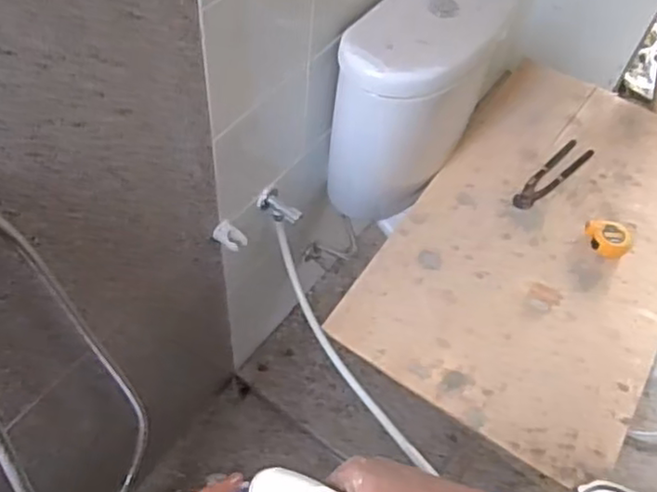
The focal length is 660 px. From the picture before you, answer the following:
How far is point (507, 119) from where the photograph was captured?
1.321 meters

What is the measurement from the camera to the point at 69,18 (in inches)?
21.96

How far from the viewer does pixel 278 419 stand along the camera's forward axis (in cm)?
147.9

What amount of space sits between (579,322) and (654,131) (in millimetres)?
509

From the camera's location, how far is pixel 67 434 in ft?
3.211

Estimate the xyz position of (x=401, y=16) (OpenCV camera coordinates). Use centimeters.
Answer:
(11.1, -34.9, 99.9)

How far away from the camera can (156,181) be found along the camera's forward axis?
2.618 feet

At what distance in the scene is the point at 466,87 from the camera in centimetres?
108.3

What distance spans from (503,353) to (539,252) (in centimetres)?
21.3

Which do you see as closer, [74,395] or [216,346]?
[74,395]

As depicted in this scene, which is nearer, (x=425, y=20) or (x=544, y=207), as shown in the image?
(x=425, y=20)

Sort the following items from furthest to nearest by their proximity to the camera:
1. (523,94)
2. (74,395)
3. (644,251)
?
(523,94) > (644,251) > (74,395)

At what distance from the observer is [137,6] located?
2.010 ft

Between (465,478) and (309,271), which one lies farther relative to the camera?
(309,271)

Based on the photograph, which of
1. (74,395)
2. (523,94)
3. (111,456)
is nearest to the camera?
(74,395)

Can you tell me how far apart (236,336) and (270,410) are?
186 mm

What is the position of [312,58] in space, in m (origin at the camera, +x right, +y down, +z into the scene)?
(-0.023, -0.275, 0.971)

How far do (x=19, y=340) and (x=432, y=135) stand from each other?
68.9 cm

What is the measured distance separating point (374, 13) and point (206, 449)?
3.187 ft

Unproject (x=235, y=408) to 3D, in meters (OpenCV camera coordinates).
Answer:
(-0.204, 0.358, 1.470)

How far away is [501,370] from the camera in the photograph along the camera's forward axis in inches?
40.77

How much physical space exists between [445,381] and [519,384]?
11.5 centimetres

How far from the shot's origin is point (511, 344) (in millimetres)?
1060
